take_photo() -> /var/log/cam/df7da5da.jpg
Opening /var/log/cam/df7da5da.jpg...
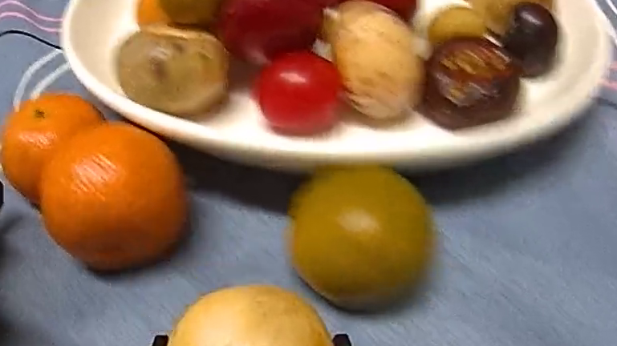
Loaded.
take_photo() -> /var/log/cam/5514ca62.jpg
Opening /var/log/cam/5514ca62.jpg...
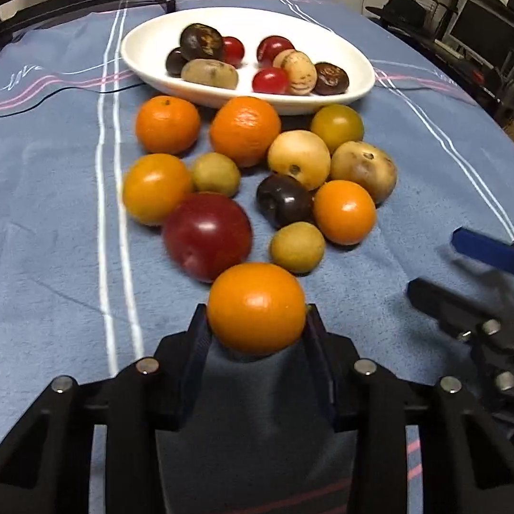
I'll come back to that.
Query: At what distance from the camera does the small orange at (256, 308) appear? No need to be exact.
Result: 4 inches
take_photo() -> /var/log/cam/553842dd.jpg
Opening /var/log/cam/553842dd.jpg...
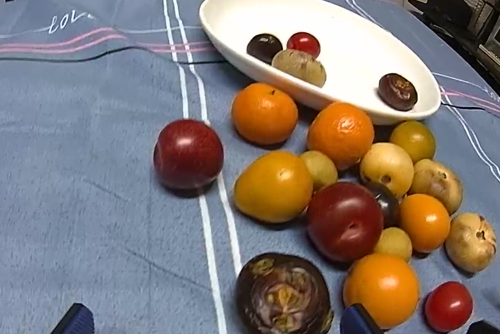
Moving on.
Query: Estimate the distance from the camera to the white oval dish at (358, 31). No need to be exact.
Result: 14 inches
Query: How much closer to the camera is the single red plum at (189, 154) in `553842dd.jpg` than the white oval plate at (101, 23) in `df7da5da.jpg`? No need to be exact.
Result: 2 inches
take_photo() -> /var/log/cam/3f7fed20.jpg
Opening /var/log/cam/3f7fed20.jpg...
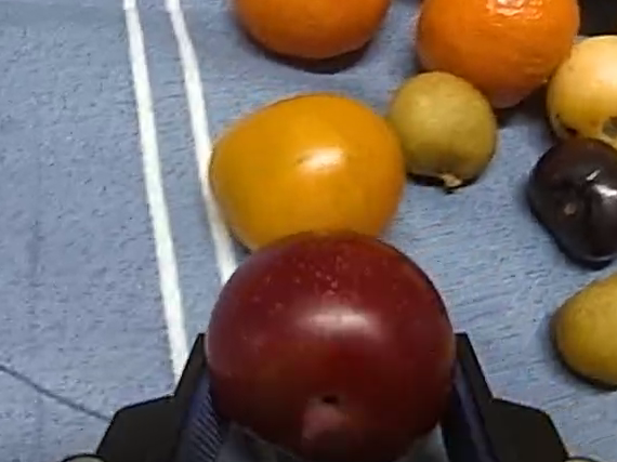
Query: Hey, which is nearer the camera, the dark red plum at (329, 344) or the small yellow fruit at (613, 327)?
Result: the dark red plum
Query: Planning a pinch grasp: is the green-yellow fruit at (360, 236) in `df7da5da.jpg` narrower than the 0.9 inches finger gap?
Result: nope
